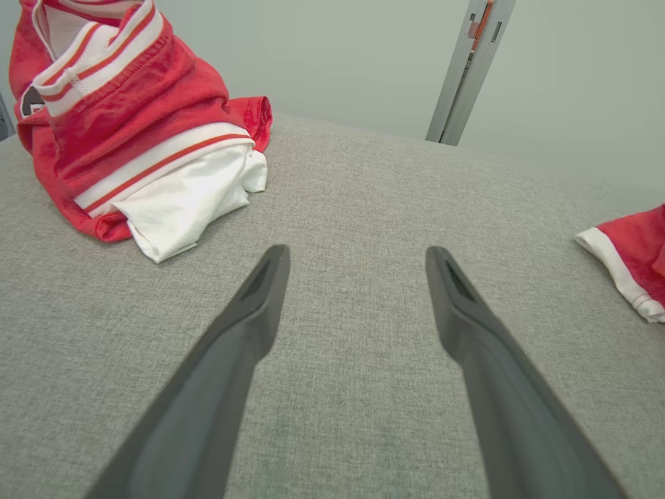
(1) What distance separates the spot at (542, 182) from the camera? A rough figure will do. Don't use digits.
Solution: Thirty-eight centimetres.
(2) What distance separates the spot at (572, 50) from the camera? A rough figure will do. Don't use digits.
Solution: Sixty centimetres.
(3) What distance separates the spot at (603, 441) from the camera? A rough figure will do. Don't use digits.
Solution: Seventeen centimetres.
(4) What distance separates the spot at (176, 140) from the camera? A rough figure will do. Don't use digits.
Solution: Twenty-two centimetres.
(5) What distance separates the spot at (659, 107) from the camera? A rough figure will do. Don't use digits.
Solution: Sixty-four centimetres.
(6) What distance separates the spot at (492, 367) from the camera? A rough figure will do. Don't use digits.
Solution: Seven centimetres.
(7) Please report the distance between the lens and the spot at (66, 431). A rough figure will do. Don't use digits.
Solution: Fourteen centimetres.
